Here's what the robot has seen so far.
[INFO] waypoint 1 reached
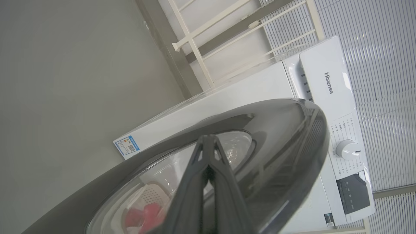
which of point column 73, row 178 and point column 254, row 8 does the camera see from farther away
point column 254, row 8
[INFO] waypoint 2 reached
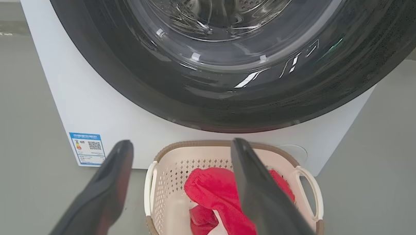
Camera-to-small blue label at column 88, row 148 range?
around 56.5 cm
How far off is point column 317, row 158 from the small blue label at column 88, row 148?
around 54.8 cm
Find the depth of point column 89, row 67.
around 43.1 cm
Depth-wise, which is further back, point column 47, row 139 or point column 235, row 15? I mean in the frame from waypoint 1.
point column 235, row 15
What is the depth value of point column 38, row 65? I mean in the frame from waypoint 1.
around 51.2 cm
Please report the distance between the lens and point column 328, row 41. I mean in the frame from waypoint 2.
around 39.6 cm
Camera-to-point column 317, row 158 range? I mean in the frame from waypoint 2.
around 62.2 cm
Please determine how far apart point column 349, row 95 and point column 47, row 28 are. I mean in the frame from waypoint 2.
around 50.3 cm
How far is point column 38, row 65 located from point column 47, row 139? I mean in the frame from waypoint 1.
around 26.4 cm
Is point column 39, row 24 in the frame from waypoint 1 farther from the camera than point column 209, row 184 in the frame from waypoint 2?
yep
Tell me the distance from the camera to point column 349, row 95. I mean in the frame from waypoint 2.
around 42.3 cm
